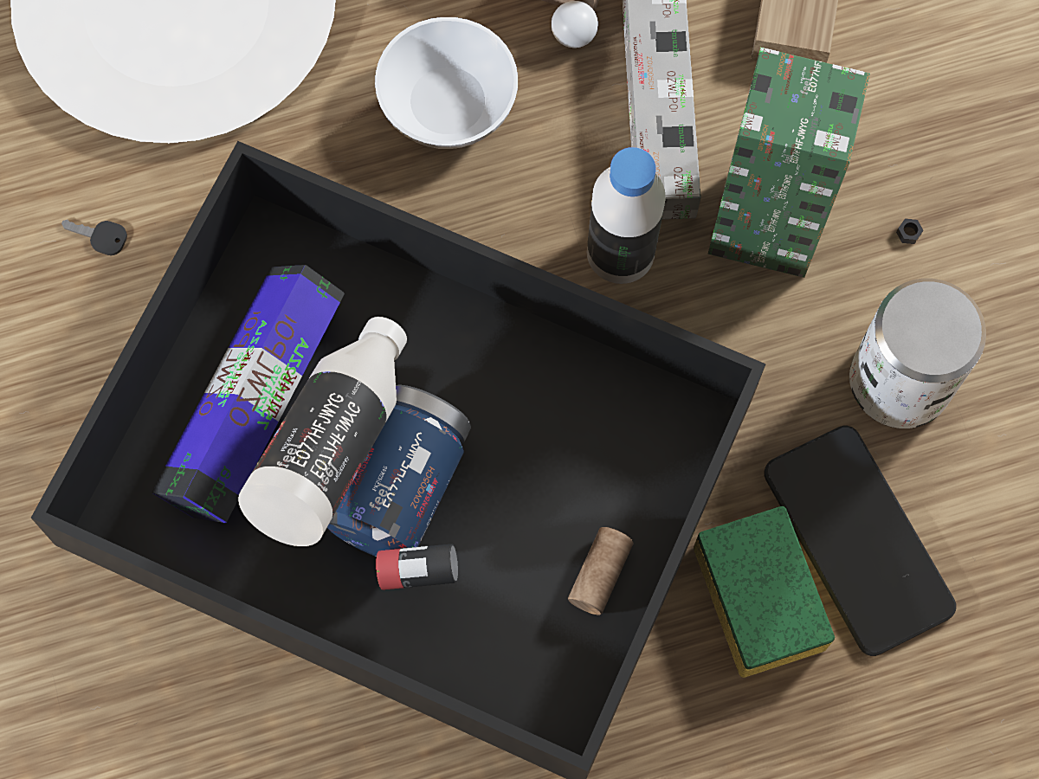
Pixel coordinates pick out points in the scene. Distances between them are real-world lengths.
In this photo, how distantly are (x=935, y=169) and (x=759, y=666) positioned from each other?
1.335ft

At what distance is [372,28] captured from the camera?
4.915ft

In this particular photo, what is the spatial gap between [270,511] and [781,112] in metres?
0.41

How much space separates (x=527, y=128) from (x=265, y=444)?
0.32m

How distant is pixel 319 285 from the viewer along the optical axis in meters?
1.38

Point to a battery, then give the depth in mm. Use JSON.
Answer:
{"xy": [416, 566], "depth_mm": 1293}

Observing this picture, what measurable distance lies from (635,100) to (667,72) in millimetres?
33

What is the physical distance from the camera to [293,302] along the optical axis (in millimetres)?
1364

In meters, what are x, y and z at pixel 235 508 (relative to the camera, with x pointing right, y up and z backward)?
(-0.198, -0.083, -1.375)

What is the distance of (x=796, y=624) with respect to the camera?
131.8 cm

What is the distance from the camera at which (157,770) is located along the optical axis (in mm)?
1320

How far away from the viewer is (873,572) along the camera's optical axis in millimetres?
1359

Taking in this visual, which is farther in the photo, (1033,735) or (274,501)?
(1033,735)

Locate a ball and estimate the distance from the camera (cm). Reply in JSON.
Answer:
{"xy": [574, 24], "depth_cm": 146.4}

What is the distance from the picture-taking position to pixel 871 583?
135.6cm

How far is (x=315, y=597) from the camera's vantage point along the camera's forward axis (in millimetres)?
1355

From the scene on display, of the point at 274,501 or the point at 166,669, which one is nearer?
the point at 274,501

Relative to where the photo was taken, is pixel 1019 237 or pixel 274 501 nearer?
pixel 274 501

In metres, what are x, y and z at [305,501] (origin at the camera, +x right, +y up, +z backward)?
(-0.133, -0.070, -1.228)
